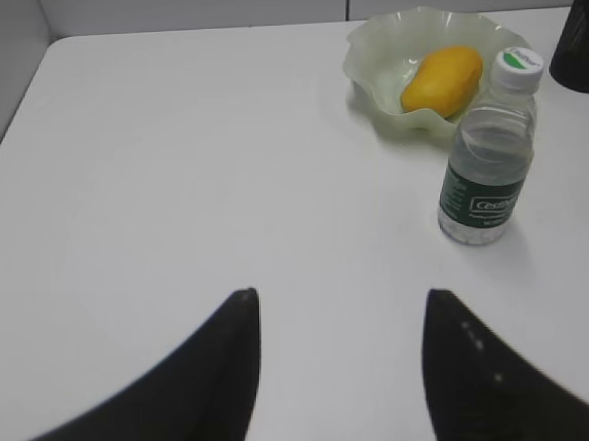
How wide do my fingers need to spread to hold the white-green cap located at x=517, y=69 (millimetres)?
30
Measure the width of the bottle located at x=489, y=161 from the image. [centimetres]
5.7
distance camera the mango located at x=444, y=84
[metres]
0.517
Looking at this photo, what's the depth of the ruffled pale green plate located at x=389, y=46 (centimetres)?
60.6
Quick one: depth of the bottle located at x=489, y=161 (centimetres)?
36.5
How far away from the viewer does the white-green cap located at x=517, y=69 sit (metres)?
0.321
